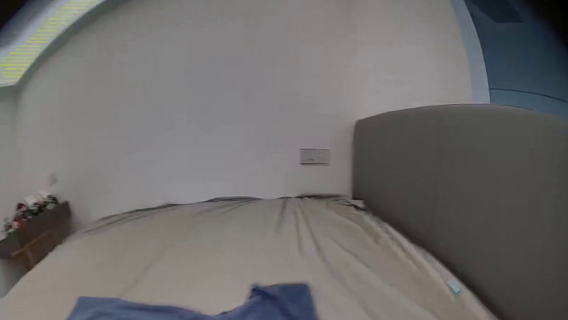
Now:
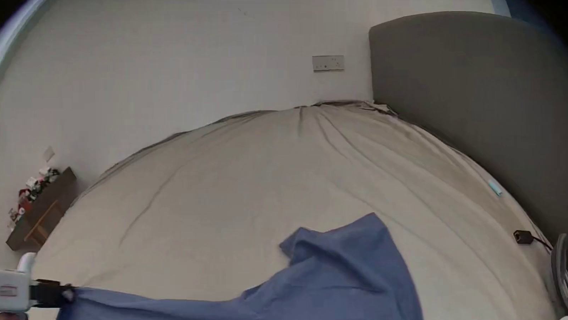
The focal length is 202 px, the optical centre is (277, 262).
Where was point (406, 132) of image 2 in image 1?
[375, 232]
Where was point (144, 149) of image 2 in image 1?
[139, 210]
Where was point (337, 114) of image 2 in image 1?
[316, 211]
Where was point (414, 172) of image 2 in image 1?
[371, 282]
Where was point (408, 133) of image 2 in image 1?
[376, 235]
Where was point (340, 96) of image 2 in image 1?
[322, 189]
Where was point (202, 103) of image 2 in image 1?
[198, 180]
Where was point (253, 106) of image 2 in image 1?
[243, 191]
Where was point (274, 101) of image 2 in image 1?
[263, 189]
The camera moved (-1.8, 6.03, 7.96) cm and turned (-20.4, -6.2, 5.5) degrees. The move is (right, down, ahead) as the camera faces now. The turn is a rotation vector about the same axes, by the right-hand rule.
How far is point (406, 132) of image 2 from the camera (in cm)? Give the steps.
Match in image 1: (375, 232)
Lens distortion: too large to triangulate
Estimated depth: about 51.8 cm
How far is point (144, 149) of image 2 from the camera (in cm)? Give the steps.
Match in image 1: (139, 210)
Lens distortion: too large to triangulate
Estimated depth: about 100.6 cm
